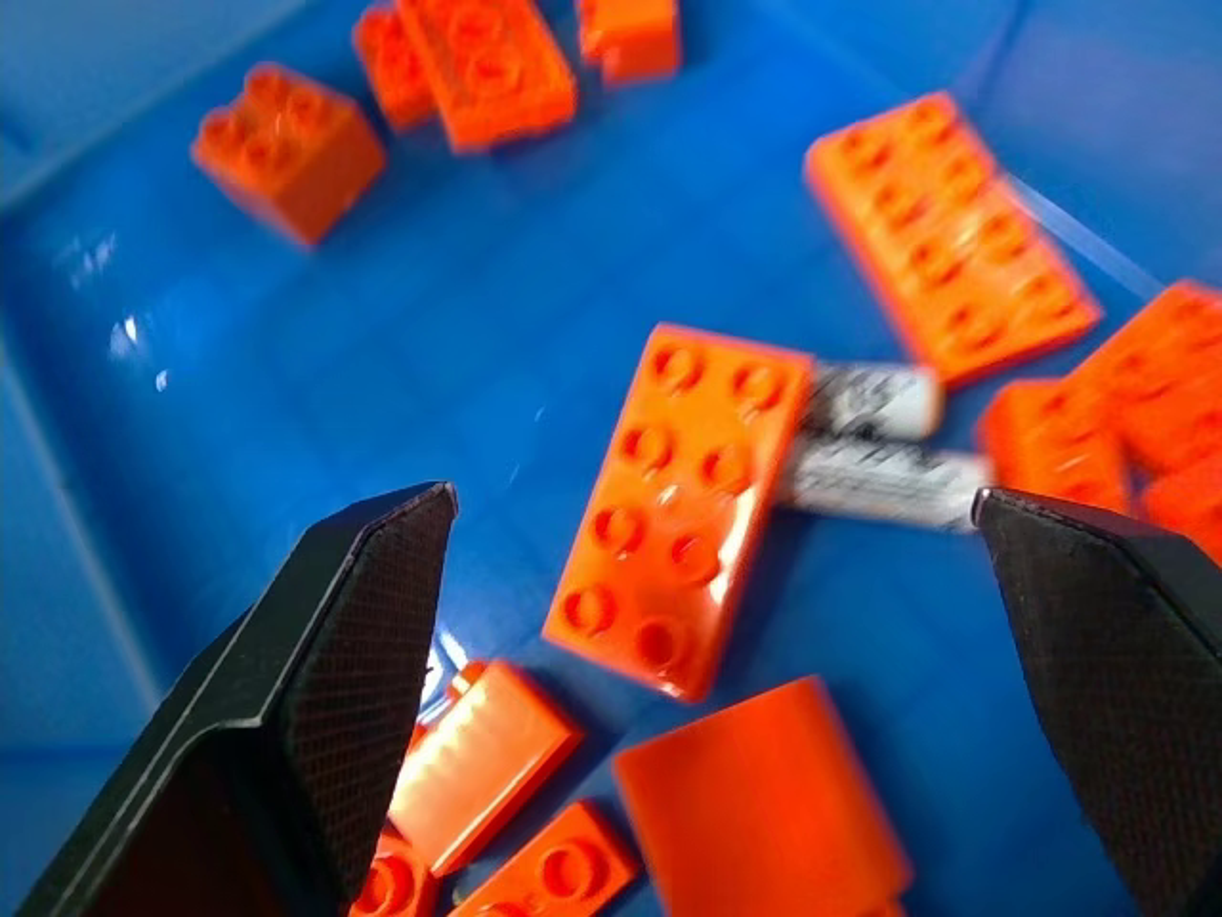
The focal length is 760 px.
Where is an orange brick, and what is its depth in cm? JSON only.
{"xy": [655, 574], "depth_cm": 12.7}
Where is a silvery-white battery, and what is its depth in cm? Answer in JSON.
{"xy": [837, 476], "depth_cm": 13.2}
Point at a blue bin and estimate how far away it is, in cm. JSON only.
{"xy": [218, 383], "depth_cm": 17.1}
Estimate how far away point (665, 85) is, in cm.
18.4
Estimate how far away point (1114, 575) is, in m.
0.074
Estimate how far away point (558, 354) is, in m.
0.161
